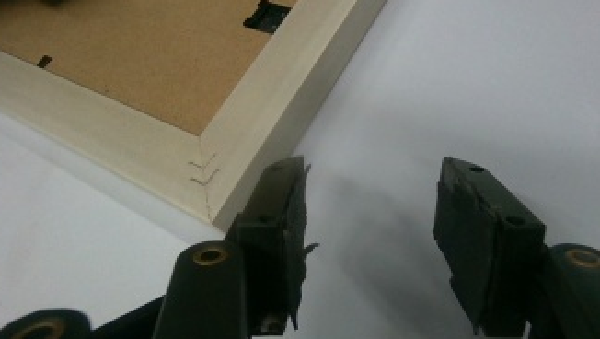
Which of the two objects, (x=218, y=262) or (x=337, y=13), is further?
(x=337, y=13)

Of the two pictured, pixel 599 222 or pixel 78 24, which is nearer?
pixel 599 222

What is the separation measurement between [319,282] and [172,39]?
135 millimetres

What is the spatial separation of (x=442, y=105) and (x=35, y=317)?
0.126 metres

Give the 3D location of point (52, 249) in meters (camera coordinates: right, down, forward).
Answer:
(-0.092, 0.030, 0.156)

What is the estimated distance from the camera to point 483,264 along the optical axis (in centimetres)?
7.3

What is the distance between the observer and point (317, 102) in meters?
0.149

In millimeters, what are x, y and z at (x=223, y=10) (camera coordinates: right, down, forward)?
(-35, -75, 192)

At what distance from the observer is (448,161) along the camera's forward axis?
3.72 inches

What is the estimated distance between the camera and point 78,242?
15.5cm

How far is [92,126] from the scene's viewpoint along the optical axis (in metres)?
0.157

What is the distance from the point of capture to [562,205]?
0.112 meters

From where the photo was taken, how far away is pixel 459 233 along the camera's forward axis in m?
0.084

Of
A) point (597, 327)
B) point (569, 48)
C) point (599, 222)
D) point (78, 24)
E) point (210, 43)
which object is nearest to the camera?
point (597, 327)

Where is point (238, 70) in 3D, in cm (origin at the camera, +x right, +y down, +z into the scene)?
(-2.5, -4.1, 17.1)

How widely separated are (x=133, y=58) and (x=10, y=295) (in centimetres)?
11.0

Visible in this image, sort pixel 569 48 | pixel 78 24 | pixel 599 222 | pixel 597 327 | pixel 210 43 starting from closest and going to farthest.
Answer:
pixel 597 327, pixel 599 222, pixel 569 48, pixel 210 43, pixel 78 24

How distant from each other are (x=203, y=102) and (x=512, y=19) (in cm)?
12.6

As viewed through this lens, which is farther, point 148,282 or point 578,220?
point 148,282

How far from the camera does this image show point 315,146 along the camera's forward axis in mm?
145

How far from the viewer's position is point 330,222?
13.0cm

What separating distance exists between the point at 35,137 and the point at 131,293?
0.316ft

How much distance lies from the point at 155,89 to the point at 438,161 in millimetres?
124
